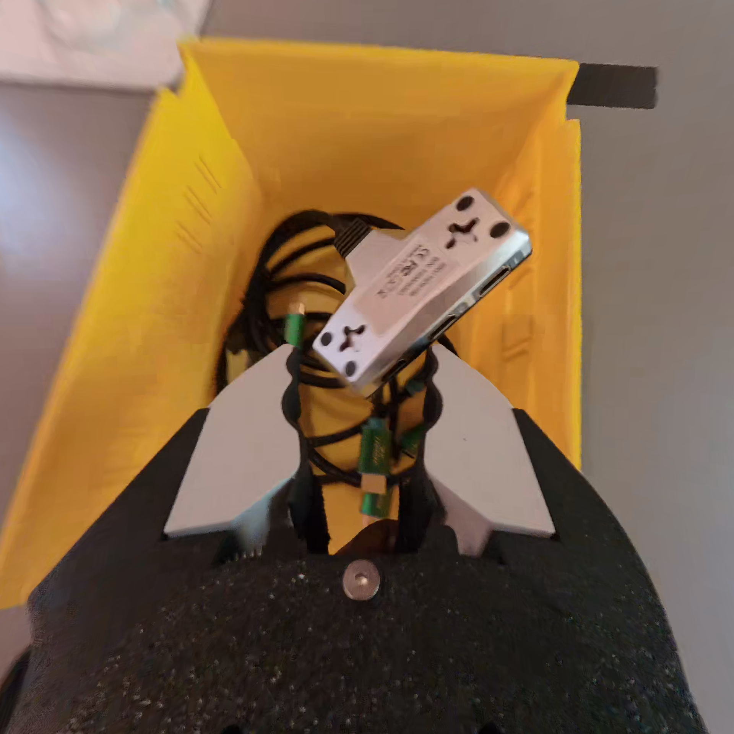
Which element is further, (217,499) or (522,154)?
(522,154)

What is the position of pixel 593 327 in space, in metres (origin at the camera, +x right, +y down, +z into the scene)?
(0.171, -0.030, 0.233)

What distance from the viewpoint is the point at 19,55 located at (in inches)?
11.85

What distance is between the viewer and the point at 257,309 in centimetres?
21.8

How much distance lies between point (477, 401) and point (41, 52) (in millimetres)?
518

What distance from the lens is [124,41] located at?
0.988ft

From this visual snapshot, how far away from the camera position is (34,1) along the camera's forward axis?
315 millimetres

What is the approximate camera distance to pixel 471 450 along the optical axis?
7.8 cm

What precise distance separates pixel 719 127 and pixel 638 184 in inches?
3.69

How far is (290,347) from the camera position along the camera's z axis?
0.12 meters

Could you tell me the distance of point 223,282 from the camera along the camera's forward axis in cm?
22.2

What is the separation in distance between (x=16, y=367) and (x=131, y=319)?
0.581ft

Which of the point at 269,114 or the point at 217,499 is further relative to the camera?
the point at 269,114

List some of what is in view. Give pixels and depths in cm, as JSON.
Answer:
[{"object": "silver HDMI switch", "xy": [421, 286], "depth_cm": 11.1}, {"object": "black tape strip", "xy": [615, 87], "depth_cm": 27.5}, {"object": "bin", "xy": [357, 131], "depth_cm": 19.9}]

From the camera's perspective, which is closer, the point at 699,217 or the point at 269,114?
the point at 269,114

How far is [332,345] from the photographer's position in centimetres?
12.4

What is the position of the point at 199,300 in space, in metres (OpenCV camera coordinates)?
(-0.109, -0.043, 0.200)

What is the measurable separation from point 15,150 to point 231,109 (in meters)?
0.26
